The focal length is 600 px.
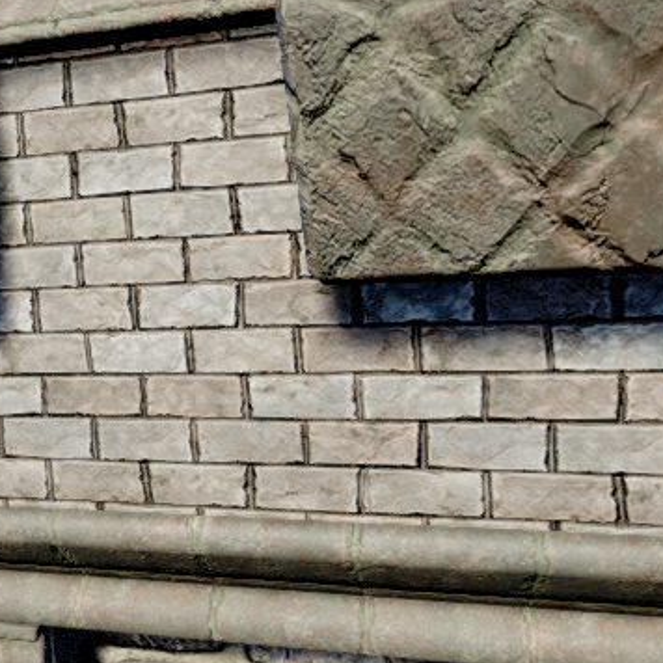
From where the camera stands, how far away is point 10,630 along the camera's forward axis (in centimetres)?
232

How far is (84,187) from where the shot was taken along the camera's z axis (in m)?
1.94

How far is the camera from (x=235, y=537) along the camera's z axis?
1.94m

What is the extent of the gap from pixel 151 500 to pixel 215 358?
551 mm

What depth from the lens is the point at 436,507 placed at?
1.89 meters

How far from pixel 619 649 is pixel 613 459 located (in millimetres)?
628

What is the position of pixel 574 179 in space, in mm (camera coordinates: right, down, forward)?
(551, -350, 1383)

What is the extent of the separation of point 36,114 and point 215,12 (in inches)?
28.2

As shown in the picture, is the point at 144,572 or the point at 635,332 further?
the point at 144,572

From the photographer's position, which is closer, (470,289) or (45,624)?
(470,289)

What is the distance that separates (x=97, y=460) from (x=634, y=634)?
182 centimetres

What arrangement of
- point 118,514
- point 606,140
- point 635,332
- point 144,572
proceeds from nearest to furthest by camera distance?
point 606,140, point 635,332, point 118,514, point 144,572

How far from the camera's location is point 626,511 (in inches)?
71.1

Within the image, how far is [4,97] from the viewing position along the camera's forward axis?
195 centimetres

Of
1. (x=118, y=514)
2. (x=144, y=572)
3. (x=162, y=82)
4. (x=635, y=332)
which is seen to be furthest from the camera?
(x=144, y=572)

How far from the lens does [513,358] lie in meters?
1.80

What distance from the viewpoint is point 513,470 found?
1.84 m

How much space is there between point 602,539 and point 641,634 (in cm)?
41

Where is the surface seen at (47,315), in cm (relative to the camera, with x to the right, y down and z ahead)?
(-99, -6, 202)

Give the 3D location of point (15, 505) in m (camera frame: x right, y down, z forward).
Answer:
(-1.15, 0.63, 2.12)

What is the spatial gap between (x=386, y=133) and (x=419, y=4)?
272 millimetres

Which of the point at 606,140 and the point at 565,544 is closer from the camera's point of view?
the point at 606,140

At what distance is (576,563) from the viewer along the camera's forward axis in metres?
1.79
